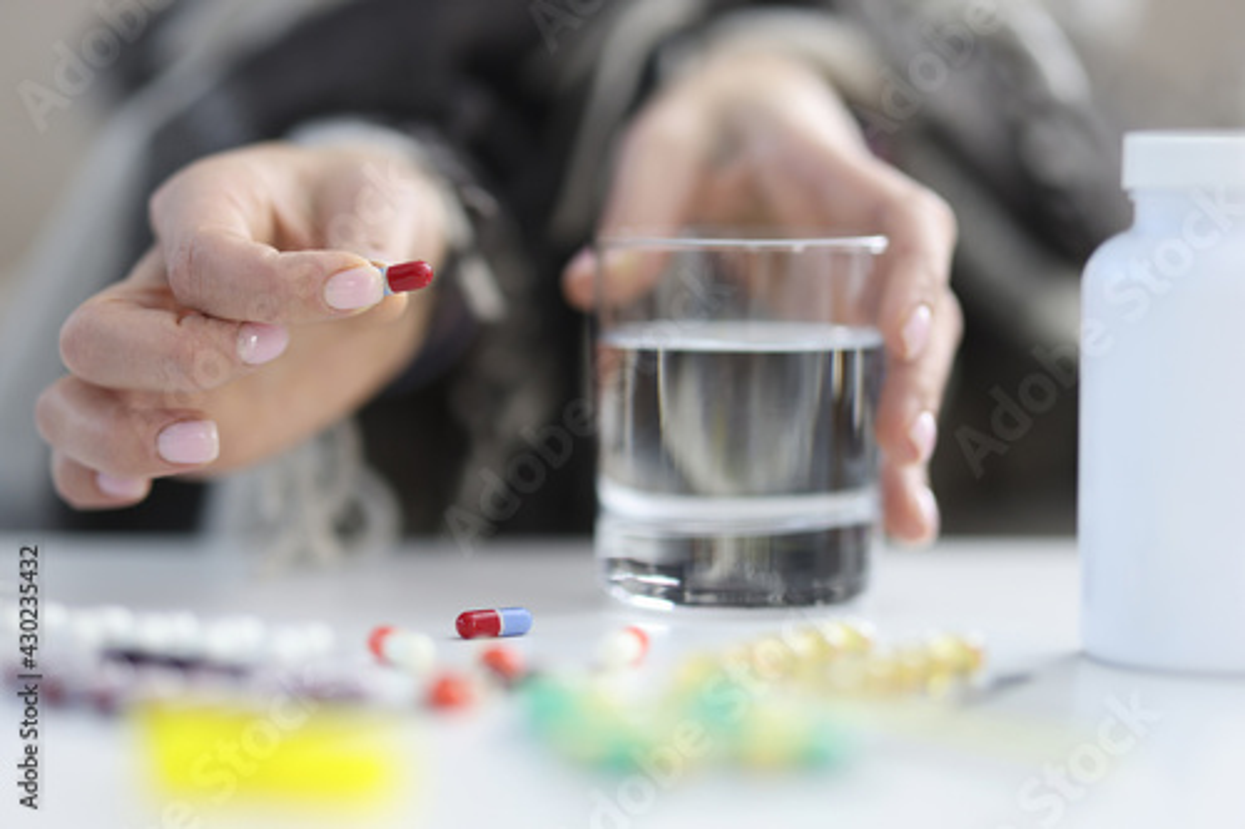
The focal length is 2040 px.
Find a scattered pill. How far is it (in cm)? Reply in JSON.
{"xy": [494, 623], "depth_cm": 50.5}
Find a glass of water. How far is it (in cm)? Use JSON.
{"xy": [735, 419], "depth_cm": 50.8}
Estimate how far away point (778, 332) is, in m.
0.52
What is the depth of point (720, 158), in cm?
64.7
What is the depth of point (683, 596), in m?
0.52
